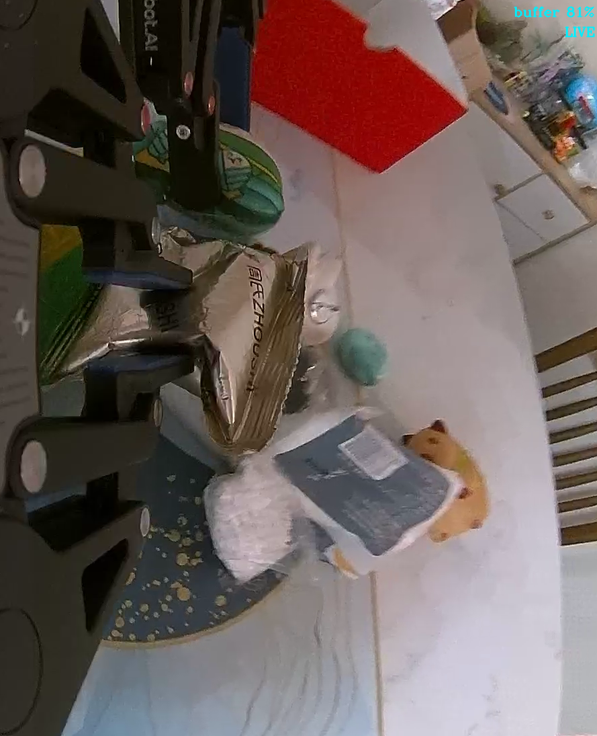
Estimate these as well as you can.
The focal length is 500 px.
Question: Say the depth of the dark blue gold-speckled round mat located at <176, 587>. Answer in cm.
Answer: 21.5 cm.

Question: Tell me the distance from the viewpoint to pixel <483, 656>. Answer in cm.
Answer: 33.7 cm.

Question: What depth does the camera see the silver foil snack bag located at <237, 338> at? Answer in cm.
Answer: 14.5 cm.

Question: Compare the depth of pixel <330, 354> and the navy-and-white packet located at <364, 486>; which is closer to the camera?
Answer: The navy-and-white packet located at <364, 486>.

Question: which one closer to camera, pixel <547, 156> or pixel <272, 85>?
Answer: Pixel <272, 85>.

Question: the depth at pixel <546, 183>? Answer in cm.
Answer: 93.0 cm.

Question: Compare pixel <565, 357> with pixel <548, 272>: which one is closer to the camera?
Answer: Pixel <565, 357>.

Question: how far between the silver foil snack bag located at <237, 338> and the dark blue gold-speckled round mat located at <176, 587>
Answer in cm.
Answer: 13.7 cm.

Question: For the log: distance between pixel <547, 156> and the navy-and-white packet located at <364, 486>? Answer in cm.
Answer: 98.3 cm.

